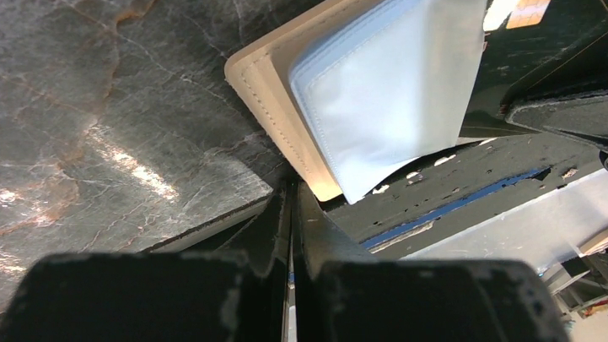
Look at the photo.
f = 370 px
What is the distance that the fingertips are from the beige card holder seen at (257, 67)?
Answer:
0.070 m
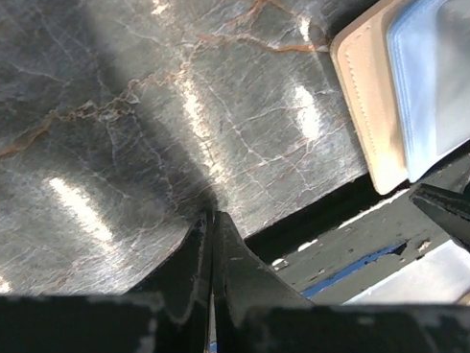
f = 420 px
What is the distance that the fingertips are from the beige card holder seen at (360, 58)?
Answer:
0.073 m
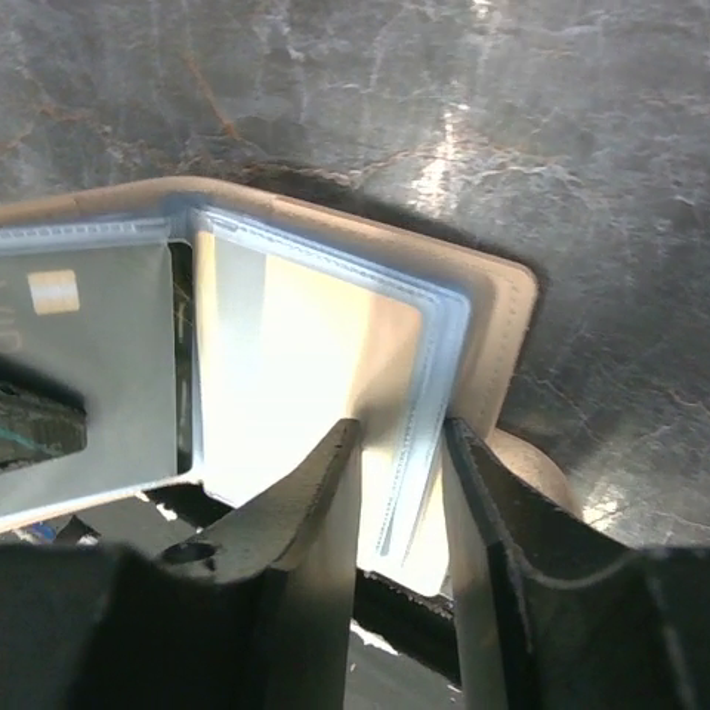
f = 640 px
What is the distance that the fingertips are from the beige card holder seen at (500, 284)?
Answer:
0.042 m
